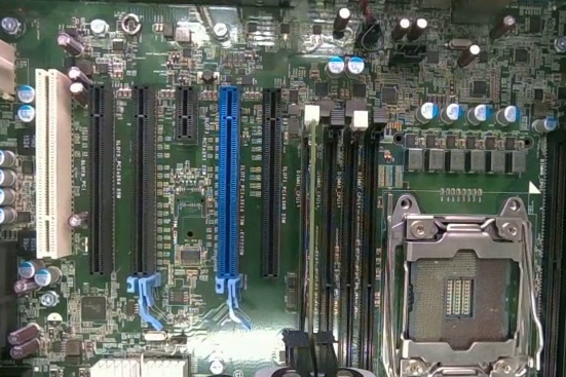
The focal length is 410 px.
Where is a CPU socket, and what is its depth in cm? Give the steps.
Pixel: (459, 295)
Edges: (383, 293), (534, 297)
Apparent span = √((534 − 383)² + (297 − 293)²) = 151 px
Actual span ≈ 7.8 cm
Depth = focal length × actual span / apparent span = 410 × 7.8 / 151 = 21.2 cm
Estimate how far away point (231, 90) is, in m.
0.190
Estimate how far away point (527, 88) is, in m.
0.204
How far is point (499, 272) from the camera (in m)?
0.204
